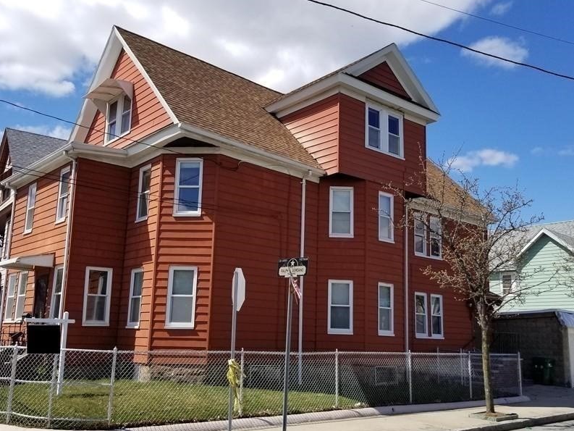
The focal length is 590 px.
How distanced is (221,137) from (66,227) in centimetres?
548

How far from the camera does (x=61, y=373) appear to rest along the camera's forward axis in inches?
461

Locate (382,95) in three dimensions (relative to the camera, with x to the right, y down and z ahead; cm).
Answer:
(323, -403, 1992)

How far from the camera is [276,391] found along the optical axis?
574 inches

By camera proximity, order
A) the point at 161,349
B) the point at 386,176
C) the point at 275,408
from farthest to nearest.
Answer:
the point at 386,176, the point at 161,349, the point at 275,408

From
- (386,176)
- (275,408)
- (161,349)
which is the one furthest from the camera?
(386,176)

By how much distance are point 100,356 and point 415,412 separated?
882 cm

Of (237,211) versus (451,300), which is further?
(451,300)

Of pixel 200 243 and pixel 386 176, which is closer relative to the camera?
pixel 200 243

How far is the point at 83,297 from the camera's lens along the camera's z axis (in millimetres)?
16803

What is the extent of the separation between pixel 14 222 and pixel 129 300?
25.3 feet

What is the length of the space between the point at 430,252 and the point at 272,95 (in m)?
8.79

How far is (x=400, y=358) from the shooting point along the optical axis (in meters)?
18.0

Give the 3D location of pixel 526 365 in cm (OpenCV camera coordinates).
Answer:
(976, 610, 2345)

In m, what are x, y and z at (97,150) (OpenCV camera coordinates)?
(-5.55, -1.90, 17.41)

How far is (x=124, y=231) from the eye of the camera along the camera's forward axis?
17.9 m

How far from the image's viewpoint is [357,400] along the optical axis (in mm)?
14200

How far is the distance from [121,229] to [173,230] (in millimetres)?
2446

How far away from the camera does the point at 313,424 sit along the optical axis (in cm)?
1185

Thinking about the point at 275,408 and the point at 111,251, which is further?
the point at 111,251

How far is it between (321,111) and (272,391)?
31.2 ft

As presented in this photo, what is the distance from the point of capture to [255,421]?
37.6 ft

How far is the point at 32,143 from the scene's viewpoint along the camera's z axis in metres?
24.7
